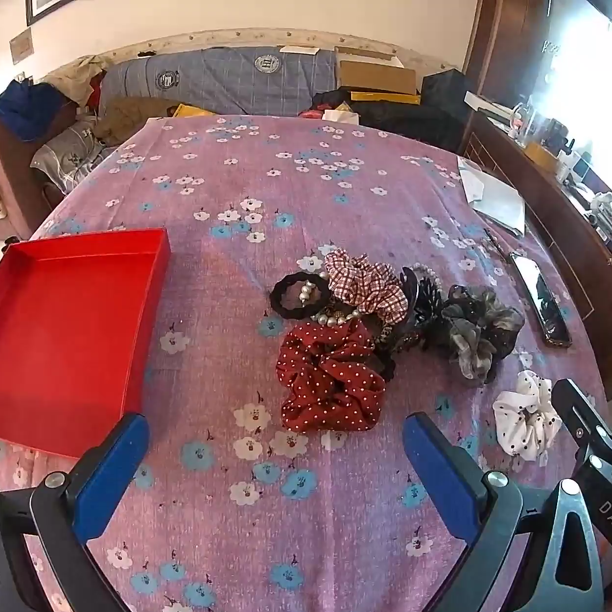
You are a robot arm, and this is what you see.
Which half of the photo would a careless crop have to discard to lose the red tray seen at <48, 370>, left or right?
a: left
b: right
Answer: a: left
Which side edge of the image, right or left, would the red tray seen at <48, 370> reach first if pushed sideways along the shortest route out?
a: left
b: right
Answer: a: left
